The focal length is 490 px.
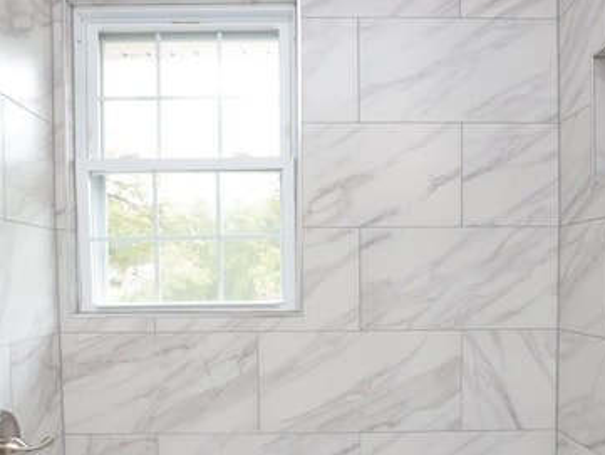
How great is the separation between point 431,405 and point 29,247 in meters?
1.36

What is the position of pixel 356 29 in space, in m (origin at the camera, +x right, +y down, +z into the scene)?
(0.18, -0.64, 1.69)

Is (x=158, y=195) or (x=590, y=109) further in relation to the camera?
(x=158, y=195)

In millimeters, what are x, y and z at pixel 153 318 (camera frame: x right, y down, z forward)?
(-492, 304, 1603)

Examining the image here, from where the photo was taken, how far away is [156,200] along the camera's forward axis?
1746 millimetres

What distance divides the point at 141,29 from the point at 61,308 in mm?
1002

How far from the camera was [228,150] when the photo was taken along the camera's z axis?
178 centimetres

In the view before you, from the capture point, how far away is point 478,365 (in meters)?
1.59

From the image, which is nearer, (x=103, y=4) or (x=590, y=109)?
(x=590, y=109)

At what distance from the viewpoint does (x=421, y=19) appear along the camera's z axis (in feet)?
5.53

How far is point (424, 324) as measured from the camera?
5.24 feet

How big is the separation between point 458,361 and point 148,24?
1.57 metres

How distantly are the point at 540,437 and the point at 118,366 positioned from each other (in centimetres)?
143

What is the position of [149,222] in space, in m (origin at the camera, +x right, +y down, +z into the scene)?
(-0.54, -0.01, 1.76)

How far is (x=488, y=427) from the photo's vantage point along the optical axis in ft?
5.16

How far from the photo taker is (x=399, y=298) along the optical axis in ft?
5.27

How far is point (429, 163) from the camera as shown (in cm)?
165

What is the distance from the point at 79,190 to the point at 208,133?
482 mm

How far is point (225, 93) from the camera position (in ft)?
5.92

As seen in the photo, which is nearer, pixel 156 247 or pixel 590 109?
pixel 590 109

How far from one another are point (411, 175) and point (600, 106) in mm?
562
